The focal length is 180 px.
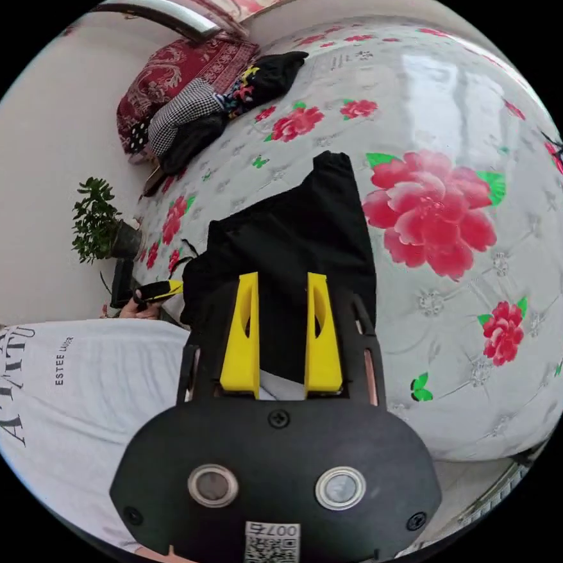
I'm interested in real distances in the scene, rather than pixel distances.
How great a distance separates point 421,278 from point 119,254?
1.496m

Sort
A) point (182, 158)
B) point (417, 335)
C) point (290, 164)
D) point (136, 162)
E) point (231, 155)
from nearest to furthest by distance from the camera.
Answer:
point (417, 335) → point (290, 164) → point (231, 155) → point (182, 158) → point (136, 162)

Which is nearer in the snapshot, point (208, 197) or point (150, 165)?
point (208, 197)

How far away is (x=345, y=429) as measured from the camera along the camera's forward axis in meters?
0.042

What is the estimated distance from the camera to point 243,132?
2.001 ft

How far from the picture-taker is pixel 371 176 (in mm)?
308

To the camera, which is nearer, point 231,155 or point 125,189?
point 231,155

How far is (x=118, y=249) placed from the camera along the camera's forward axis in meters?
0.878

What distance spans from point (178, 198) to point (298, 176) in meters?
0.747

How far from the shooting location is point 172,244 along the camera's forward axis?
740 mm

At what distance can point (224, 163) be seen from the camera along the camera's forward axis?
2.046ft

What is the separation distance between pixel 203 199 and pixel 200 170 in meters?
0.251

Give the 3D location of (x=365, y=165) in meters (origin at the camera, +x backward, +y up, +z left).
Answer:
(-0.318, 0.249, -0.185)

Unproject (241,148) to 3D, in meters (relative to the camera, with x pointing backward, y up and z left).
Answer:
(-0.584, 0.524, 0.152)

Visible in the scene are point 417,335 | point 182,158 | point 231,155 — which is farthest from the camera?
point 182,158

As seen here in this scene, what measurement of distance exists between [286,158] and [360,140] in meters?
0.211

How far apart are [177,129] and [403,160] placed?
1038 millimetres

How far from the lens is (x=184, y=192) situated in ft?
2.560

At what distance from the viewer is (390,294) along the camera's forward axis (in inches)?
10.51

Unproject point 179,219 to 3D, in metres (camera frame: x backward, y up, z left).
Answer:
(-0.745, 0.297, 0.487)

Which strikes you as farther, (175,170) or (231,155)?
(175,170)

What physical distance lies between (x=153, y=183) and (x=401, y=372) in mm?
1737

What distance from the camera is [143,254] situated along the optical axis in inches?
39.89
